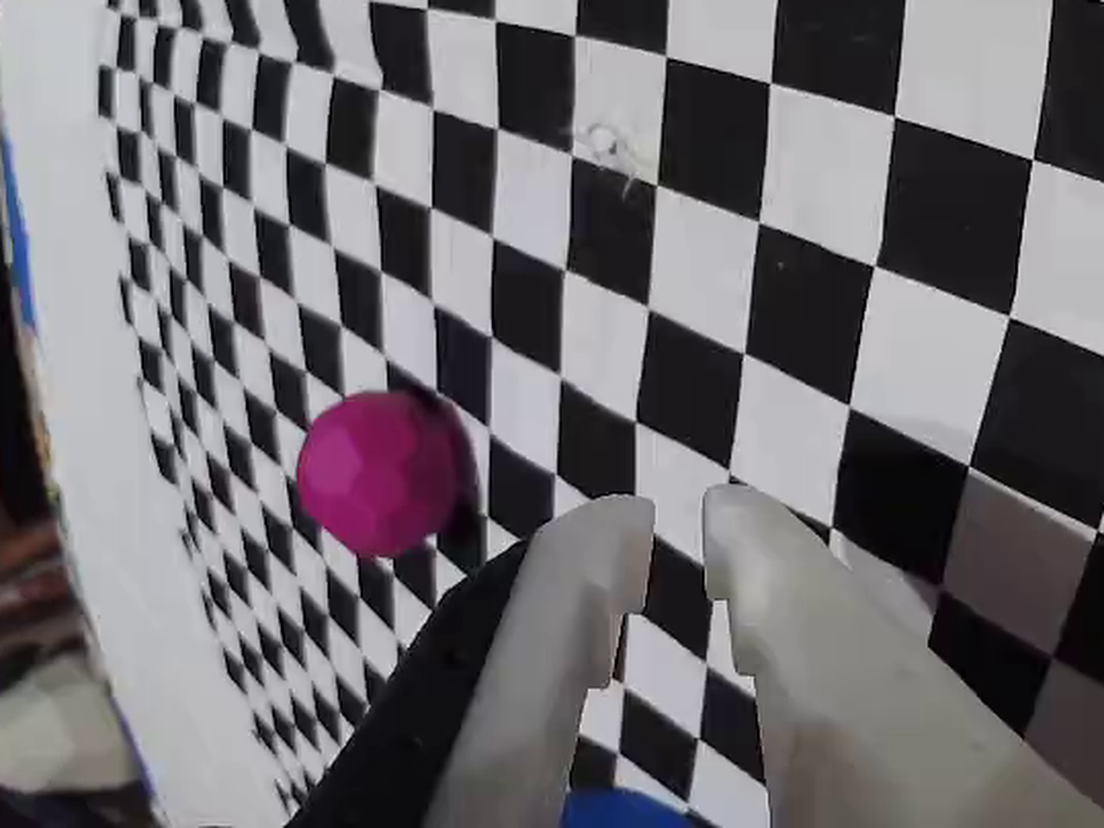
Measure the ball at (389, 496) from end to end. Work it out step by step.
True size ≈ 3.3 cm
Edge pixels: (375, 392), (397, 556)
Size in pixels = √((397 - 375)² + (556 - 392)²) = 165 px
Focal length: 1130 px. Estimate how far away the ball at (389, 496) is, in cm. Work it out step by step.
Distance from the camera = focal length · true size / size in pixels = 1130 · 3.3 / 165 = 22.6 cm
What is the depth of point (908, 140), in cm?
13.3
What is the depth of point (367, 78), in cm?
22.4
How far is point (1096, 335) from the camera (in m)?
0.120
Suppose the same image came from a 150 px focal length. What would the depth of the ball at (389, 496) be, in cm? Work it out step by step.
Distance from the camera = focal length · true size / size in pixels = 150 · 3.3 / 165 = 3.0 cm
